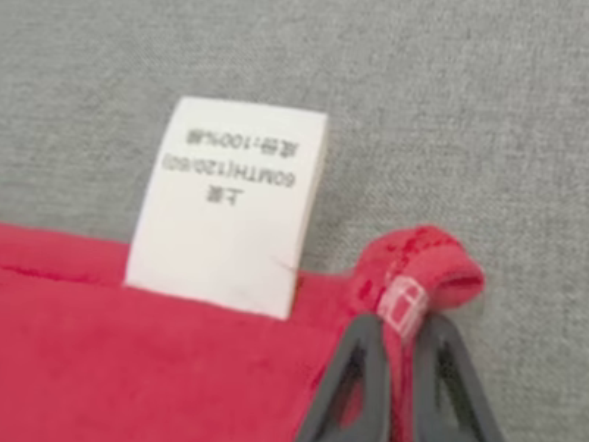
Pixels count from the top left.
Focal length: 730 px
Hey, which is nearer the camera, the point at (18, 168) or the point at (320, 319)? The point at (320, 319) sits closer.
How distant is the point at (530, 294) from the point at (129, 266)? Somewhere around 2.5 inches.
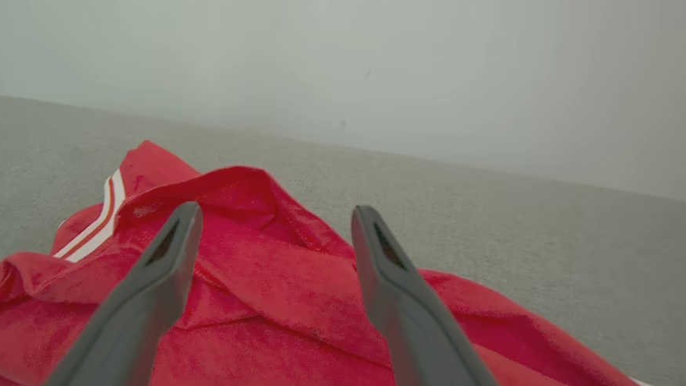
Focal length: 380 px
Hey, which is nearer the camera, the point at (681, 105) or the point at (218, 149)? The point at (218, 149) sits closer.
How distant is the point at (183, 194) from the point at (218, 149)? Somewhere around 7.6 inches.
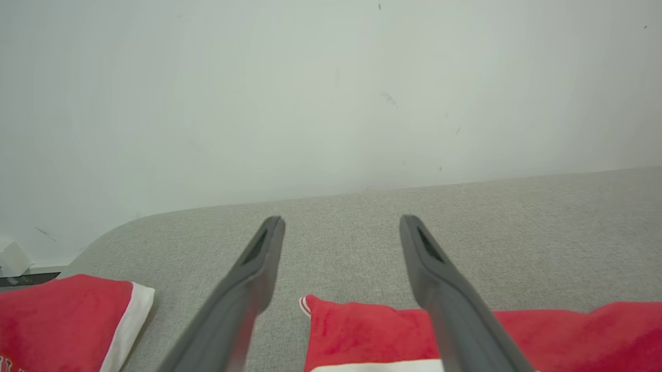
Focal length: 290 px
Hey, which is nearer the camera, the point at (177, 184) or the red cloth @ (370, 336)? The red cloth @ (370, 336) sits closer.
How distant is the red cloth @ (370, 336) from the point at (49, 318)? Somewhere around 9.3 inches.
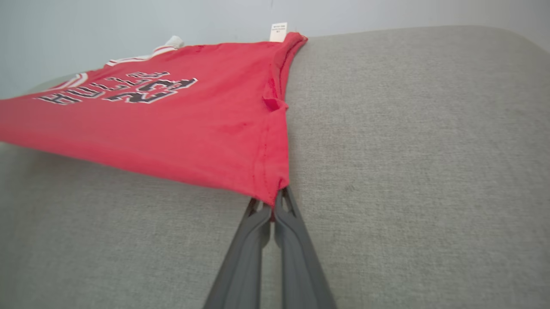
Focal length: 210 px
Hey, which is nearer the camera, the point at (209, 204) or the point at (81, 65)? The point at (209, 204) sits closer.
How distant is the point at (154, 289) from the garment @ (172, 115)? Somewhere around 5.8 inches.
